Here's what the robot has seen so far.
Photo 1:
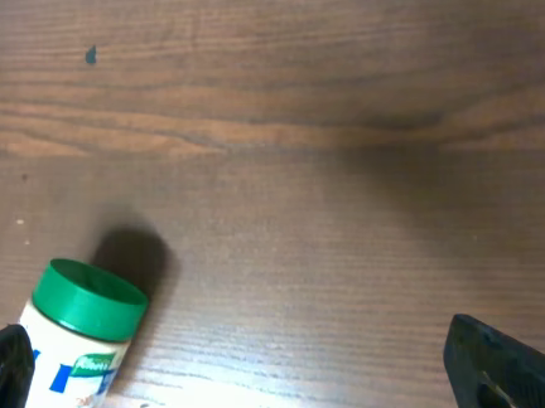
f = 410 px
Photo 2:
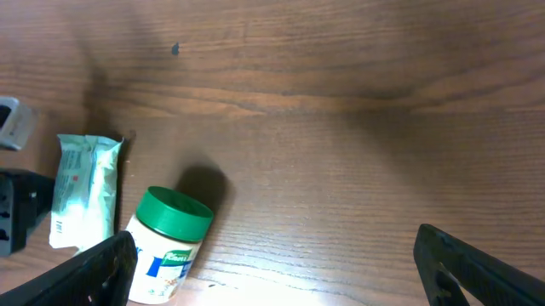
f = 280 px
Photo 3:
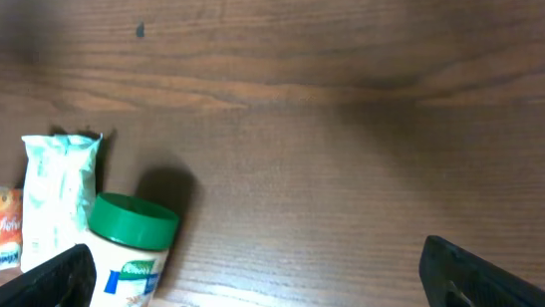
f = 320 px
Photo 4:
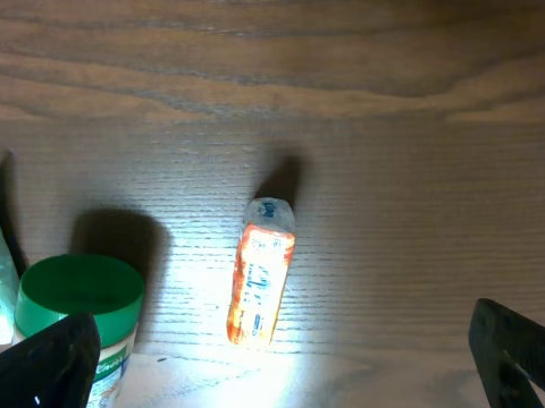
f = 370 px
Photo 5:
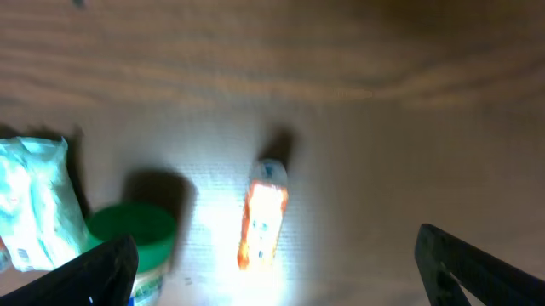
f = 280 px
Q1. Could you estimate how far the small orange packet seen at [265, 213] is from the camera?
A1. 192 mm

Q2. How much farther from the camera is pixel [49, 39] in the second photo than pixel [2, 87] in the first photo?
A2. 53 mm

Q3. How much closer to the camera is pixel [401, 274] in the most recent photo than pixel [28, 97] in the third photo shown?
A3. 59 mm

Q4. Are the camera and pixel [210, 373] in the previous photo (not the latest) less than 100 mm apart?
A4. No

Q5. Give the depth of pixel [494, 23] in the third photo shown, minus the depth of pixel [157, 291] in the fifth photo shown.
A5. 45 mm

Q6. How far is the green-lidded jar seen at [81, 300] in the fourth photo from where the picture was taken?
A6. 200 mm

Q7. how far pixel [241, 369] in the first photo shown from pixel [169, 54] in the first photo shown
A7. 233 mm

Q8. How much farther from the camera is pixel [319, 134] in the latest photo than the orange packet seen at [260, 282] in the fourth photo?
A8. 41 mm

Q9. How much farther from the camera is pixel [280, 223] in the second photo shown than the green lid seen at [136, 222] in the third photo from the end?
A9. 48 mm

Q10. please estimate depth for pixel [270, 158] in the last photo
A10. 239 mm

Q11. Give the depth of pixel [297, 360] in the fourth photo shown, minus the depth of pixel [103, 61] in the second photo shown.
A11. -76 mm

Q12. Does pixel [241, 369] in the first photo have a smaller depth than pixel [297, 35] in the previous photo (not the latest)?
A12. No

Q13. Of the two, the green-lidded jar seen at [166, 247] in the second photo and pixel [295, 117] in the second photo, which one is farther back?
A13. Pixel [295, 117] in the second photo

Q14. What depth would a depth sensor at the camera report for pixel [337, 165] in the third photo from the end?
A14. 269 mm

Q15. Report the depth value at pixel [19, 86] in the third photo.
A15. 330 mm

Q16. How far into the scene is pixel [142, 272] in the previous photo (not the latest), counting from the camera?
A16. 252 mm

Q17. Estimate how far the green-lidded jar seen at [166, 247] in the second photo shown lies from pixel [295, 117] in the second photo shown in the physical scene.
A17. 168 mm

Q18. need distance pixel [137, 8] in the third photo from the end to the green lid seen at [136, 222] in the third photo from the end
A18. 227 mm

